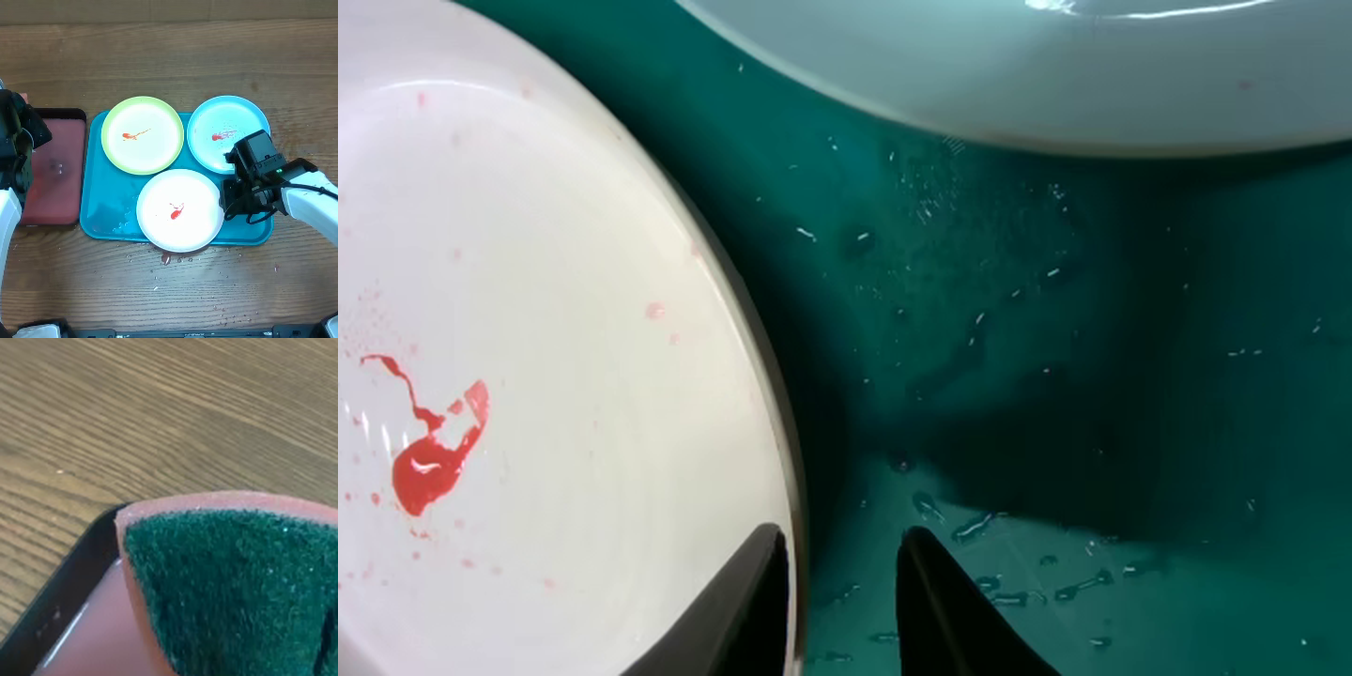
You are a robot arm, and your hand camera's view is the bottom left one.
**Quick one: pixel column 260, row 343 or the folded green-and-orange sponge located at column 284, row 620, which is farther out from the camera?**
pixel column 260, row 343

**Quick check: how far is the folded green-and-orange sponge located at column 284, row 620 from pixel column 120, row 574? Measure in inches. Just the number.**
7.8

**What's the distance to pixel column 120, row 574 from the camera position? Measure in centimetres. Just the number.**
28.4

